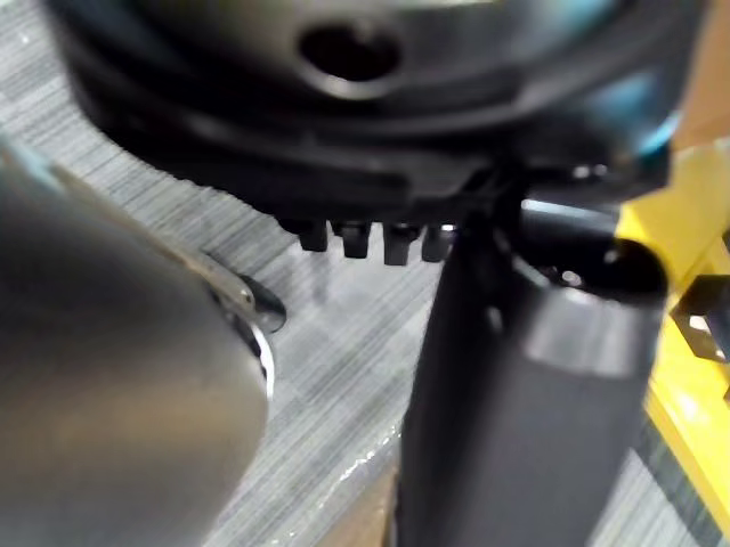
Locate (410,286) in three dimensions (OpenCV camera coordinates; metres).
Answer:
(0.058, -0.011, 0.662)

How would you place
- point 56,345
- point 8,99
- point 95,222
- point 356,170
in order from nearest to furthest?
point 356,170
point 56,345
point 95,222
point 8,99

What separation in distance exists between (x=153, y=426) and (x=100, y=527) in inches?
0.95

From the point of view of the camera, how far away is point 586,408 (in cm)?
5.2

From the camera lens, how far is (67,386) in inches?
2.98

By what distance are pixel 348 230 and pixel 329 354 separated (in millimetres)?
536

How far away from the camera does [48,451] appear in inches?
2.74

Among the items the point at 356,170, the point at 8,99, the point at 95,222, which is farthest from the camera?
the point at 8,99

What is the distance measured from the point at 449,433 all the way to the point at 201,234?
0.594 m

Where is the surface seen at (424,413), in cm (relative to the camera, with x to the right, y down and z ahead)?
(0.9, 2.4, 6.8)

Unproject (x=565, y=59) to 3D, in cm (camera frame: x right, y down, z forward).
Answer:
(2.2, -2.8, 4.1)

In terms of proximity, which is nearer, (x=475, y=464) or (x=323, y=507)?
(x=475, y=464)

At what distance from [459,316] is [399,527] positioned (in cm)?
5.3

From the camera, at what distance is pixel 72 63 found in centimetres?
4.2

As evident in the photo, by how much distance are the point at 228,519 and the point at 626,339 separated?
2.378 feet

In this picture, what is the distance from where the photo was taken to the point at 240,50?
0.137 ft

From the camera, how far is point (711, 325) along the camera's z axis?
60.8 centimetres

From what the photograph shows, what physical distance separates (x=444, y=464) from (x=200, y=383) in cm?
9.0

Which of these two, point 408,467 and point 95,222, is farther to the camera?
point 95,222

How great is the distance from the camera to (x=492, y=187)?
0.057m

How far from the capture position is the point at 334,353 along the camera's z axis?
62.6 cm

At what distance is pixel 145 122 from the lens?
0.048 metres
